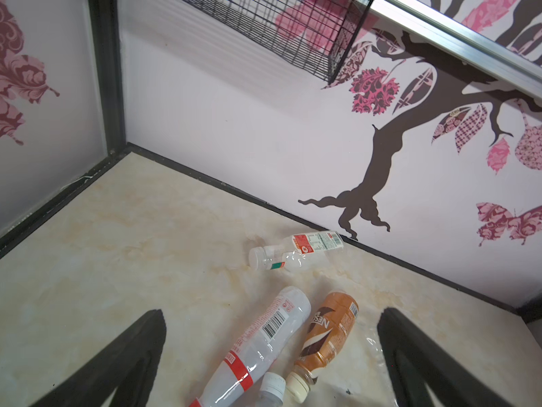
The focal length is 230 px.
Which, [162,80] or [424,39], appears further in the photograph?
[162,80]

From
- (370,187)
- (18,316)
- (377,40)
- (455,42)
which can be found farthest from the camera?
(370,187)

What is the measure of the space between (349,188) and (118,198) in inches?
19.57

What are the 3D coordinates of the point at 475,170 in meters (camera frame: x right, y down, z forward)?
(0.432, -0.065, 0.479)

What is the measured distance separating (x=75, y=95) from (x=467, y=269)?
1001mm

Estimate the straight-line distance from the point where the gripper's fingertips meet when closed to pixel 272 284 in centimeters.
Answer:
35.5

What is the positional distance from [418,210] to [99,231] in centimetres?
67.4

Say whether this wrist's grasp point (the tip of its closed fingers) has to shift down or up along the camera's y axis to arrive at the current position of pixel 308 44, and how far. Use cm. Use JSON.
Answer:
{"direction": "up", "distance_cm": 30.0}

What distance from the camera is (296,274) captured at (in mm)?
471

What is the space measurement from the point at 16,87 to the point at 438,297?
2.927 feet

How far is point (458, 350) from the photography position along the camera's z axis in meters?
0.493

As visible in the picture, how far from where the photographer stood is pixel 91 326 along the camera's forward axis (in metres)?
0.303

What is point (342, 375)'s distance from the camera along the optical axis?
37.8cm

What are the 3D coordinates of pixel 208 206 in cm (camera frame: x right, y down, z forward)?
(-13.8, 0.4, 50.1)

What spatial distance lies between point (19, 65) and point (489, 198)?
881 millimetres

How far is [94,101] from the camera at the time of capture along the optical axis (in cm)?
44.4

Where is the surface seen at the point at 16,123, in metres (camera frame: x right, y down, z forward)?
(-0.377, -0.110, 0.329)

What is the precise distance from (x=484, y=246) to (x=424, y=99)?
0.435 metres

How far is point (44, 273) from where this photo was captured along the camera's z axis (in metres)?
0.319

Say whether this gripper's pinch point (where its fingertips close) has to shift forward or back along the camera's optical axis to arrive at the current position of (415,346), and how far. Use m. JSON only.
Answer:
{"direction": "back", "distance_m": 0.021}

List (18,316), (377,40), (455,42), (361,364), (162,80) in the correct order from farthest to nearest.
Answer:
1. (162,80)
2. (361,364)
3. (377,40)
4. (455,42)
5. (18,316)

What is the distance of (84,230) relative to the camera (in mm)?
374

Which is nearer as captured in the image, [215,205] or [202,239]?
[202,239]

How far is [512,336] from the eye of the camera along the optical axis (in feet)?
1.901

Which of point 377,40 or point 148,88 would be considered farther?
point 148,88

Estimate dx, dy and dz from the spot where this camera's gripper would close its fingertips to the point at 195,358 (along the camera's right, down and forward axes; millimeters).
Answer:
(-103, 152, 225)

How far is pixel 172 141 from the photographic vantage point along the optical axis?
53.5cm
